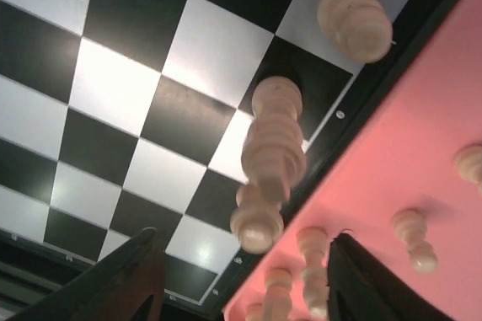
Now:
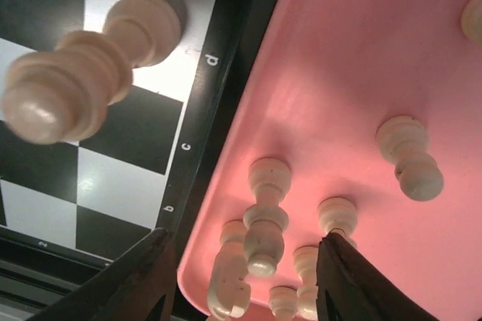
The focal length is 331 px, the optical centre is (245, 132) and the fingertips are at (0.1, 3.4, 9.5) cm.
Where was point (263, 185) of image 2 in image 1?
[311, 250]
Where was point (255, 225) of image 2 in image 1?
[313, 282]
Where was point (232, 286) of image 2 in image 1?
[282, 320]
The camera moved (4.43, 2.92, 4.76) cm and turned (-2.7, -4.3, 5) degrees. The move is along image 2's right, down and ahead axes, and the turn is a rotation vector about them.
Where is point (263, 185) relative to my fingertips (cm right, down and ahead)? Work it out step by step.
In image 1: (311, 250)
Lens distortion: small
Without the rotation = (311, 250) rotated by (2.7, 4.3, -5) degrees = (346, 228)
Shift in x = 346 - 263 = 83 px
Pixels from centre = 346 - 245 = 101 px
Depth = (focal length * move right - pixels from centre * move ahead) / shift = (331 * 4.43 - 101 * 4.76) / 83 = (1466.33 - 480.76) / 83 = 985.57 / 83 = 11.9 cm
Right of the camera = (x - centre x) * depth / focal length = (263 - 245) * 11.9 / 331 = 0.6 cm
Down from the camera = (y - centre y) * depth / focal length = (185 - 132) * 11.9 / 331 = 1.9 cm
From the fingertips = (right, down, depth) - fingertips = (0.6, 1.9, 11.9) - (0.1, 3.4, 9.5) = (0.5, -1.5, 2.4) cm
Is that point where the fingertips would close? no
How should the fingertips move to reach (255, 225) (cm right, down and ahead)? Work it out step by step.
In image 1: (313, 282)
Lens distortion: small
Without the rotation = (313, 282) rotated by (2.7, 4.3, -5) degrees = (350, 259)
Shift in x = 350 - 255 = 95 px
Pixels from centre = 350 - 245 = 105 px
Depth = (focal length * move right - pixels from centre * move ahead) / shift = (331 * 4.43 - 105 * 4.76) / 95 = (1466.33 - 499.8) / 95 = 966.53 / 95 = 10.2 cm
Right of the camera = (x - centre x) * depth / focal length = (255 - 245) * 10.2 / 331 = 0.3 cm
Down from the camera = (y - centre y) * depth / focal length = (225 - 132) * 10.2 / 331 = 2.9 cm
From the fingertips = (right, down, depth) - fingertips = (0.3, 2.9, 10.2) - (0.1, 3.4, 9.5) = (0.2, -0.5, 0.7) cm
Is that point where the fingertips would close? maybe
